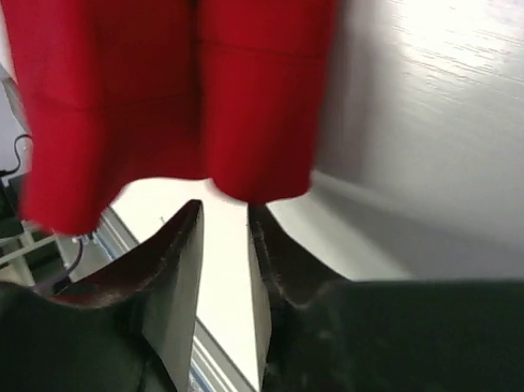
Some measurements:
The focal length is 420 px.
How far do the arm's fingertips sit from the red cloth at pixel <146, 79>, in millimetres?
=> About 52 mm
